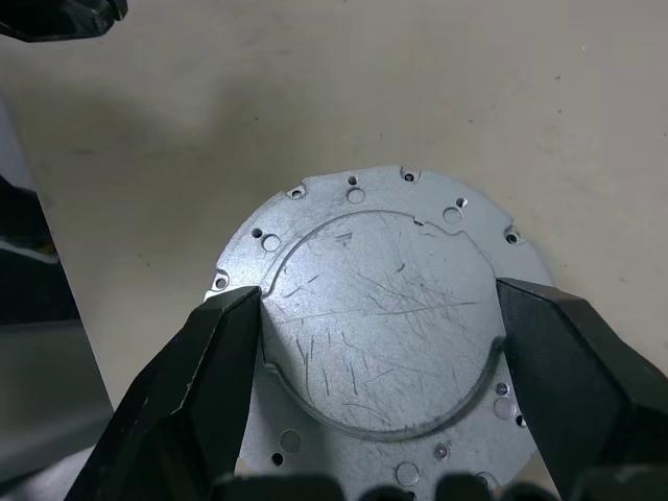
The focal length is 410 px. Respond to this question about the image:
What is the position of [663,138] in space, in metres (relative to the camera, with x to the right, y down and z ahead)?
(0.119, -0.040, 0.144)

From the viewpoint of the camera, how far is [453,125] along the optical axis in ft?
0.50

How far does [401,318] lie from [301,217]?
3.6 cm

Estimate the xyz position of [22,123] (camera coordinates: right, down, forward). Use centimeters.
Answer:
(-12.8, -5.3, 16.7)

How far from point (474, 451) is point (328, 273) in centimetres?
5.1

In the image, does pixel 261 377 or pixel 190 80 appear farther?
pixel 190 80

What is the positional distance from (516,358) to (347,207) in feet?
0.17

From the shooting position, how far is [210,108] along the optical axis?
0.16 metres

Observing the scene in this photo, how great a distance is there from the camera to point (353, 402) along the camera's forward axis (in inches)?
3.52

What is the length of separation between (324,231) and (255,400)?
0.142 ft

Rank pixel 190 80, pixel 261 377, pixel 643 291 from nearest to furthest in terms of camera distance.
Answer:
1. pixel 261 377
2. pixel 643 291
3. pixel 190 80

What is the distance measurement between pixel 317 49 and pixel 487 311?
12.8cm

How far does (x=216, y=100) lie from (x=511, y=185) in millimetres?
118

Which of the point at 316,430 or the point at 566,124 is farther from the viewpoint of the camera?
the point at 566,124

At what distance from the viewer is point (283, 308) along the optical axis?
98 mm

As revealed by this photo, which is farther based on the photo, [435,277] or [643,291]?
[643,291]

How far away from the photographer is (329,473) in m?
0.09

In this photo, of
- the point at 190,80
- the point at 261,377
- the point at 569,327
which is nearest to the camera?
the point at 569,327

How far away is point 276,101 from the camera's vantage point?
16.1 centimetres

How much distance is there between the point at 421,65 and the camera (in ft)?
0.53

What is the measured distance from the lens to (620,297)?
12.9 centimetres

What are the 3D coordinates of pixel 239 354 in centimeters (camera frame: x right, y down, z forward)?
(-1.9, 2.1, 8.4)

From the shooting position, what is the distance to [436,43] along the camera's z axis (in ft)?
0.53
